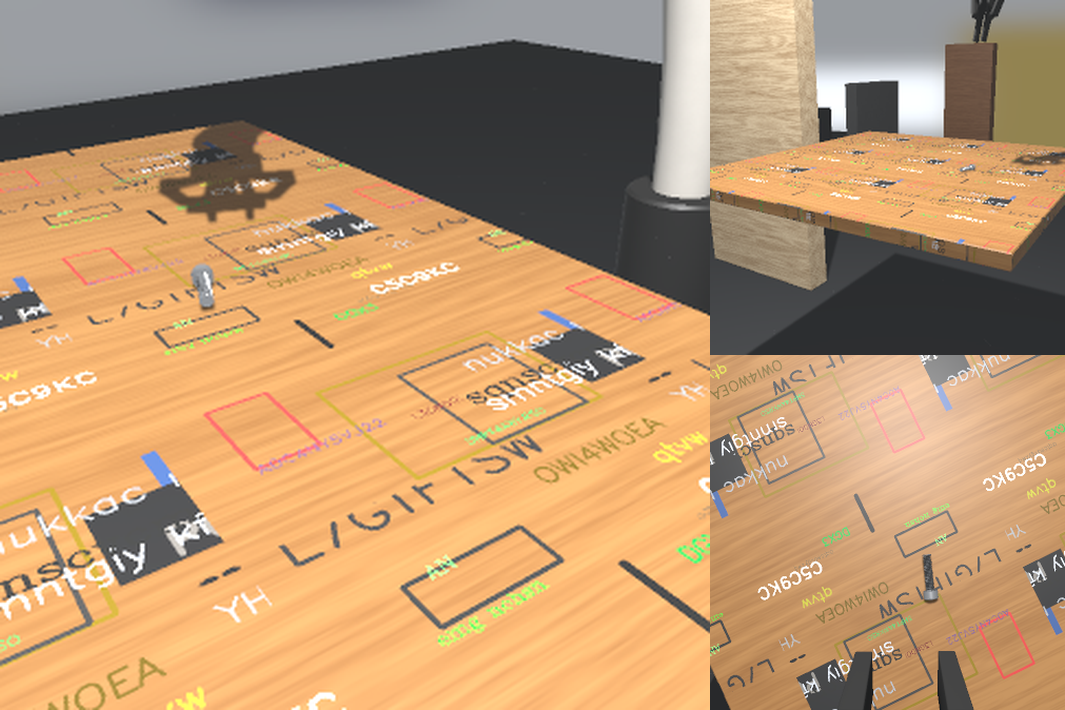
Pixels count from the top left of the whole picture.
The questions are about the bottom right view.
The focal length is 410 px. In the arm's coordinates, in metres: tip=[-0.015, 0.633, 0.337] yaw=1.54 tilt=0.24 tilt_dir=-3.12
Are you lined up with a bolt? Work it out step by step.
Bolt: pixel (929, 580)
Going straight down, the gripper lands at: (908, 581)
Offset right in the image: about 0.022 m
Offset up in the image: about 0.003 m
Image right, in the arm's axes = (cos(yaw), sin(yaw)) = (cos(1.54), sin(1.54)) = (0.031, 1.000)
Image up, in the arm's axes = (-sin(yaw), cos(yaw)) = (-1.000, 0.031)
Move = offset right * image right + offset up * image up = 0.022 * (0.031, 1.000) + 0.003 * (-1.000, 0.031) = (-0.002, 0.022) m
Target = tip + move = (-0.015, 0.633) + (-0.002, 0.022) = (-0.017, 0.655) m
Length of the move = sqrt((-0.002)^2 + 0.022^2) = 0.022 m
Lined up (within 0.02 m)? 0.022 >= 0.02, so no
